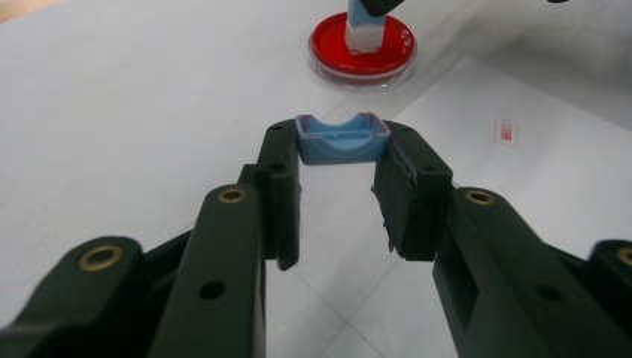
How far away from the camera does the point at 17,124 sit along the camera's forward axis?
0.217 metres

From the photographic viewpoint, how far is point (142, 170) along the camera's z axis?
7.62 inches

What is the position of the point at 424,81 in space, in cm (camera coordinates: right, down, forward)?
(7.8, -7.1, 23.3)

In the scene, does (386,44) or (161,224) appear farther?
(386,44)

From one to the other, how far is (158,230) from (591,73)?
308 mm

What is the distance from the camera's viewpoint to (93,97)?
0.759ft

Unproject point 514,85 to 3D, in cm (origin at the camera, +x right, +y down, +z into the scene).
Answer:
(14.1, -6.6, 22.8)

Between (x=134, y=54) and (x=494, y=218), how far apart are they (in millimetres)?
287

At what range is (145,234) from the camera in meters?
0.170

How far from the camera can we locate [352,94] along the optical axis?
22.7 centimetres

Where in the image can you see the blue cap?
(343, 139)

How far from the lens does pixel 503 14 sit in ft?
0.917

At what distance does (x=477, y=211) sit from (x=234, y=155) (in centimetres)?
15.6

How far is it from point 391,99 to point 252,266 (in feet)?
0.631

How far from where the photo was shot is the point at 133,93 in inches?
9.19

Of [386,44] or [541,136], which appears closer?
[541,136]

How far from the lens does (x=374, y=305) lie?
14.8 centimetres

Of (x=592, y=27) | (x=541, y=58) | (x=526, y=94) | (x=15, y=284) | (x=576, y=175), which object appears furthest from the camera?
(x=592, y=27)
